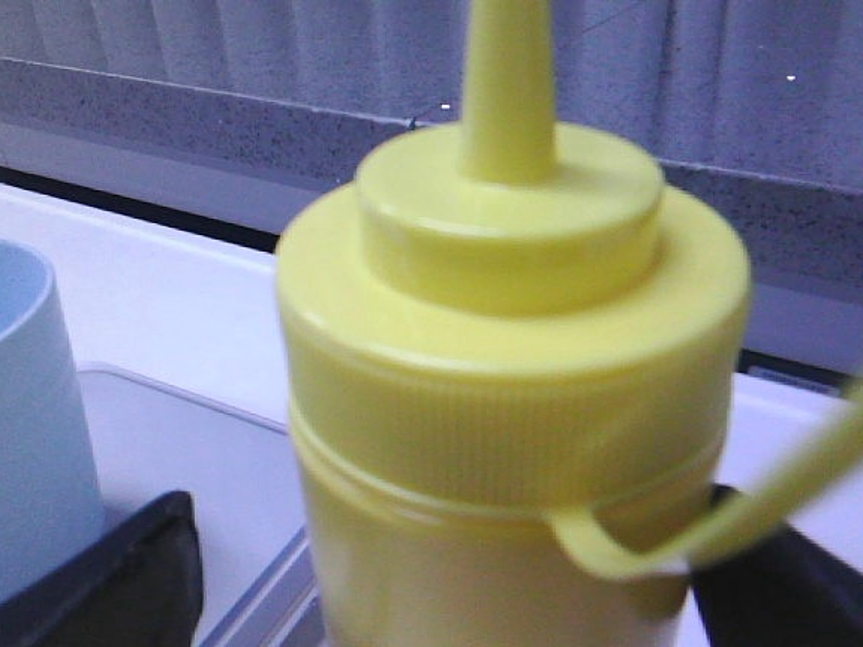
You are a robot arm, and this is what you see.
Is it wrong to say that the bottle at pixel (516, 313) sits right of the cup from the camera's point of view? -> No
Scanning sideways across the image, starting from which edge, left or right, would the cup turn up later? -> Right
If a grayscale depth render shows close things white and distant things black, which would be blacker, the bottle at pixel (516, 313) or the cup? -> The cup
